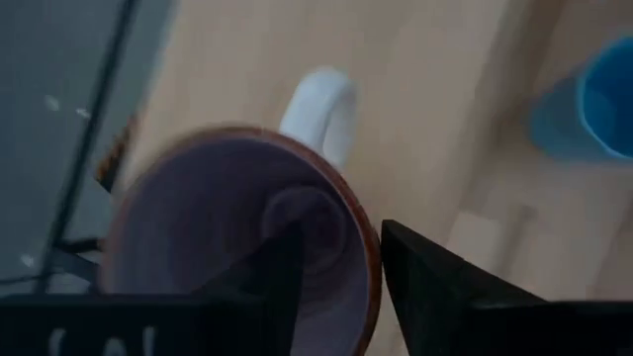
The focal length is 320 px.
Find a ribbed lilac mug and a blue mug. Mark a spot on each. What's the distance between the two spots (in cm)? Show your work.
Ribbed lilac mug: at (194, 222), depth: about 11.8 cm
Blue mug: at (581, 117), depth: about 21.3 cm
Gap across the image: about 23.0 cm
Depth gap = 21.3 - 11.8 = 9.5 cm
Total distance = sqrt(gap across the image^2 + depth gap^2) = sqrt(23.0^2 + 9.5^2) = 24.9 cm
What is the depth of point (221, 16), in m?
0.20
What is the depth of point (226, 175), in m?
0.12
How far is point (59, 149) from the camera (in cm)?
137.3
